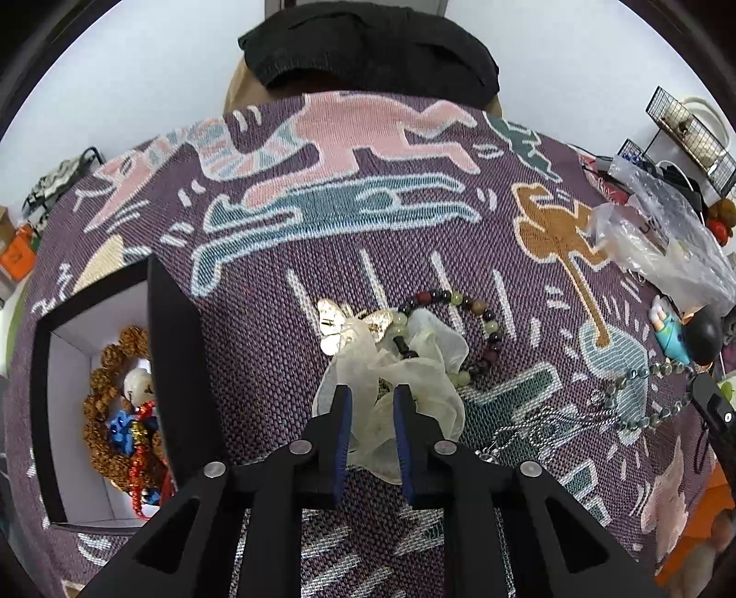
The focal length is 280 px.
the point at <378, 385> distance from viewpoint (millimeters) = 128
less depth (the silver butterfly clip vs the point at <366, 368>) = point at <366, 368>
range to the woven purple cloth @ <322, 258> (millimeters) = 175
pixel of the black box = <170, 345>
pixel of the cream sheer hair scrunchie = <405, 368>
